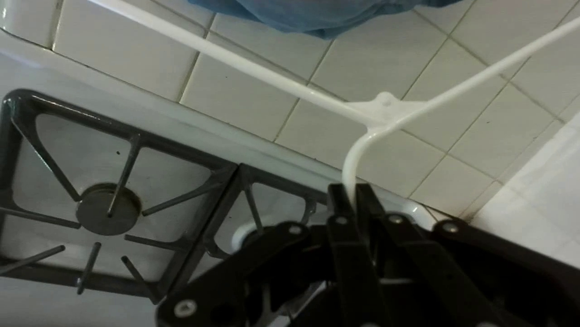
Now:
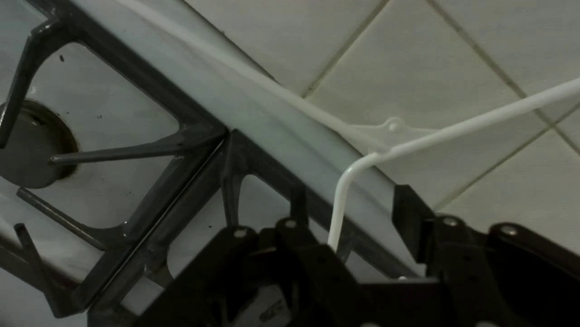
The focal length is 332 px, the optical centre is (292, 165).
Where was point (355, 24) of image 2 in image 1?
[291, 104]
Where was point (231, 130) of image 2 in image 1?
[238, 164]
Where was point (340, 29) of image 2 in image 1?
[285, 107]
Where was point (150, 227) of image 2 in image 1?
[202, 229]
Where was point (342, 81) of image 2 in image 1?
[292, 128]
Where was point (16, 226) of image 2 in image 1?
[122, 258]
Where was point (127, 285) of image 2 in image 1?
[192, 269]
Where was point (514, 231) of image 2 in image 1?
on the gripper
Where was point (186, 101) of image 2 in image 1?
[212, 158]
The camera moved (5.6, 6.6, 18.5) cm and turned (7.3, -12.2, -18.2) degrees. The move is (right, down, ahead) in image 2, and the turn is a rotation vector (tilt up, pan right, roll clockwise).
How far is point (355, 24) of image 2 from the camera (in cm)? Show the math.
Match in image 1: (291, 104)
Lens distortion: small
Without the rotation = (291, 104) rotated by (-7.3, 12.2, 18.2) degrees = (374, 159)
Shift in y = 159 − 24 = 135 px
Pixels from centre = 159 − 165 = -6 px
Depth = (focal length × move down − pixels from centre × move ahead) / shift = (332 × 6.6 − (-6) × 18.5) / 135 = (2191.2 − (-111)) / 135 = 2302.2 / 135 = 17.1 cm
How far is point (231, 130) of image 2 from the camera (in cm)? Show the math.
Match in image 1: (238, 164)
Lens distortion: small
Without the rotation = (238, 164) rotated by (-7.3, 12.2, 18.2) degrees = (304, 200)
Shift in x = 304 − 231 = 73 px
Pixels from centre = 304 − 292 = 12 px
Depth = (focal length × move right − pixels from centre × move ahead) / shift = (332 × 5.6 − 12 × 18.5) / 73 = (1859.2 − 222) / 73 = 1637.2 / 73 = 22.4 cm
